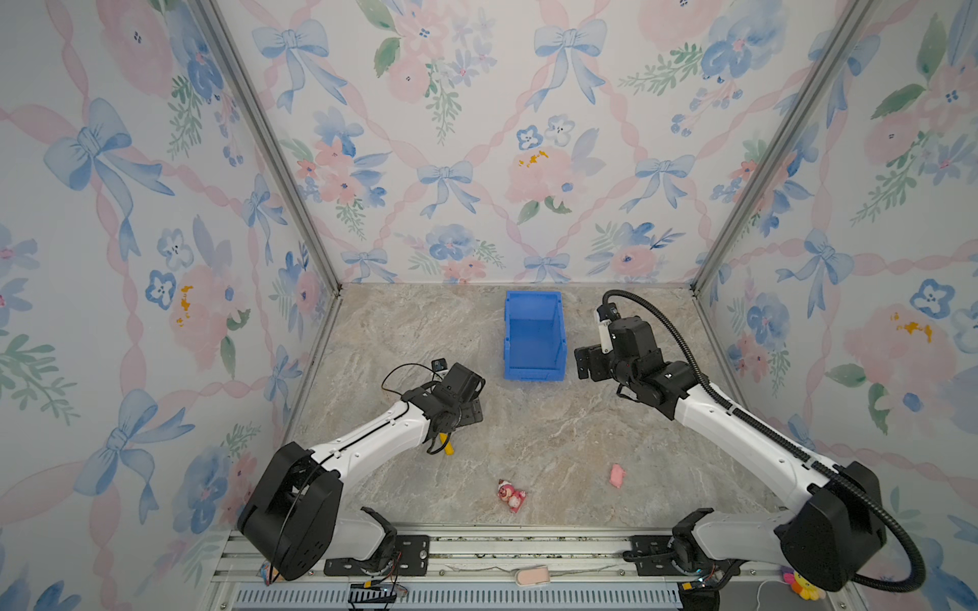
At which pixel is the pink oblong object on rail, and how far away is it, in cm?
(533, 576), 71.3 cm
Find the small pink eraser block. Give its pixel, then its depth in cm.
(617, 474), 83.7 cm
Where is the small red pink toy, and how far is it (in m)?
(515, 498), 0.795 m
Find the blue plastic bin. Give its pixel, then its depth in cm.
(527, 314), 111.2 cm
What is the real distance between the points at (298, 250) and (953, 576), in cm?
144.9
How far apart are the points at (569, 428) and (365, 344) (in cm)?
60.6
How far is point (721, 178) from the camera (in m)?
0.974
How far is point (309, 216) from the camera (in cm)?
104.9
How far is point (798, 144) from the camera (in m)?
0.858
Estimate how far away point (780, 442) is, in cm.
46.6
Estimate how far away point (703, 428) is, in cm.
53.3
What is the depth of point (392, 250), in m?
1.153
